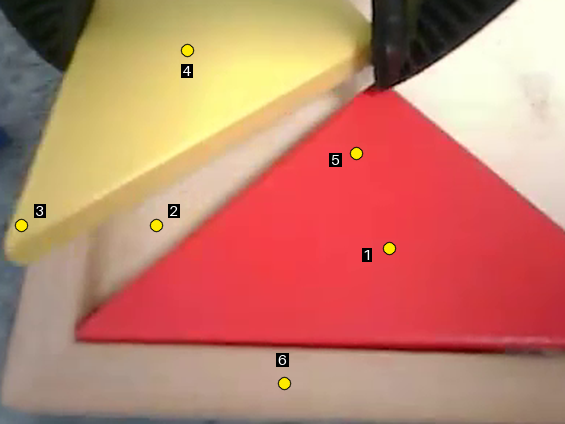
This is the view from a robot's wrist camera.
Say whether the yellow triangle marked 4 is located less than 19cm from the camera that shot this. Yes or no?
Yes
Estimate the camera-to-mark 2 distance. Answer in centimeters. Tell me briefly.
From the lens, mark 2 is about 13.0cm away.
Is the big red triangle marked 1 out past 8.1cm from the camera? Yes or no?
Yes
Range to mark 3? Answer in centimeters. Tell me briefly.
Mark 3 lies at roughly 11.2cm from the camera.
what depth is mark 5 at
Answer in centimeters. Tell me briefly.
The distance from the camera to mark 5 is 12.7cm.
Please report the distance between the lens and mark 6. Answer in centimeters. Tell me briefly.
Mark 6 appears at a camera distance of 11.1cm.
